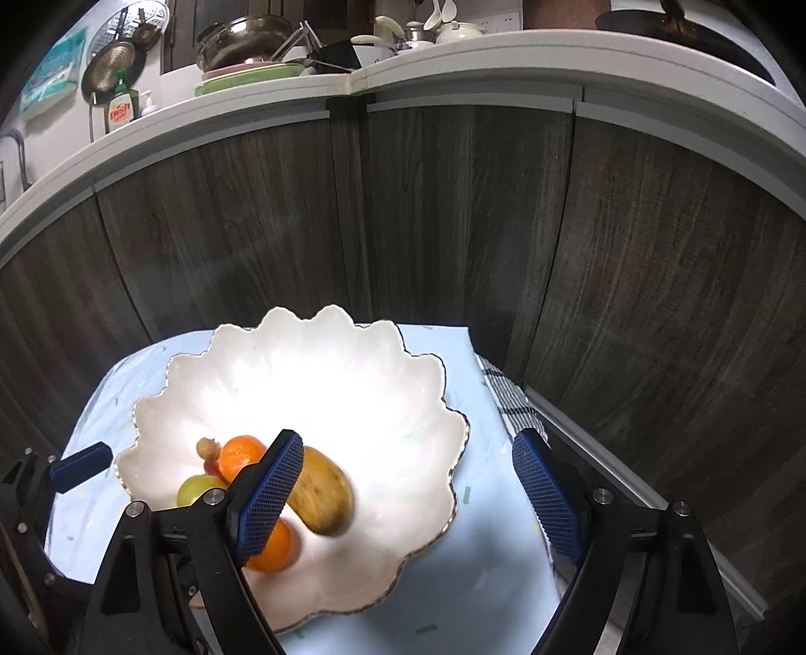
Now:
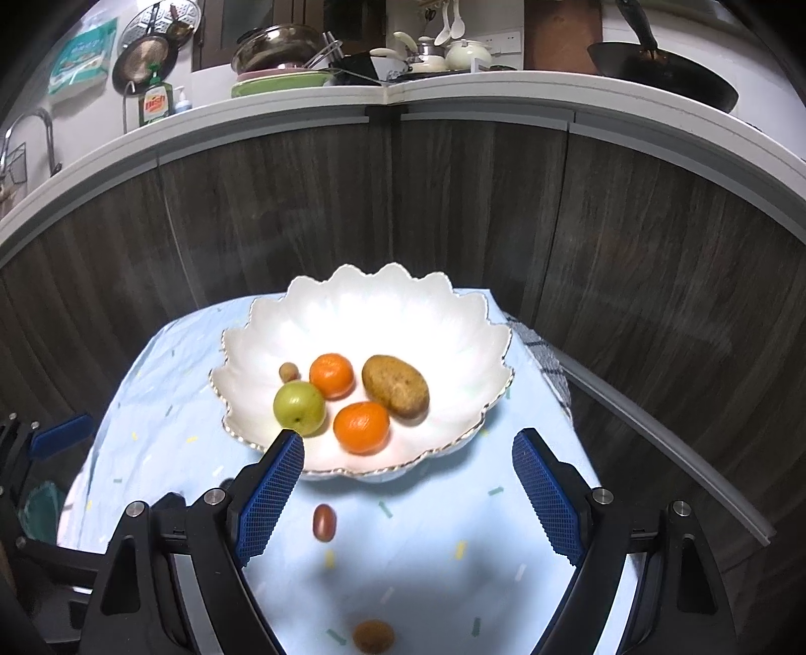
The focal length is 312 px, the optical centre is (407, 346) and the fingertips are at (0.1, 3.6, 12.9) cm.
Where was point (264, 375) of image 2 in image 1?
[182, 449]
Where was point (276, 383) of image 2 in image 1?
[194, 461]
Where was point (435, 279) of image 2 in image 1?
[383, 329]
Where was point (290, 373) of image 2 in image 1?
[208, 452]
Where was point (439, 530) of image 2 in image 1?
out of view
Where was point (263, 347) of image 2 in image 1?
[183, 414]
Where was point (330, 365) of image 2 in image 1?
[238, 455]
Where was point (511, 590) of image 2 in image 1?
out of view
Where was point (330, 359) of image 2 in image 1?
[239, 448]
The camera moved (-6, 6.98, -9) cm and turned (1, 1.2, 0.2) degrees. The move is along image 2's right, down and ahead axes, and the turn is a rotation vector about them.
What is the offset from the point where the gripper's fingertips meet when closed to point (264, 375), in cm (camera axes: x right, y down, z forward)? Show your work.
Match in image 1: (182, 449)
Lens distortion: too large to triangulate
Estimated depth ≈ 30.6 cm
Right of the camera ≈ -15.3 cm
Down from the camera ≈ 3.1 cm
Offset = (right, down, depth) - fingertips = (-15.3, 3.1, 30.6) - (0.1, 3.6, 12.9) = (-15.4, -0.5, 17.7) cm
Would the fingertips close on that exact spot? no
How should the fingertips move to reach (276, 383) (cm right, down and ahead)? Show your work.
Match in image 1: (194, 461)
Lens distortion: too large to triangulate
Estimated depth ≈ 31.0 cm
Right of the camera ≈ -14.0 cm
Down from the camera ≈ 4.0 cm
Offset = (right, down, depth) - fingertips = (-14.0, 4.0, 31.0) - (0.1, 3.6, 12.9) = (-14.1, 0.4, 18.1) cm
Would the fingertips close on that exact spot? no
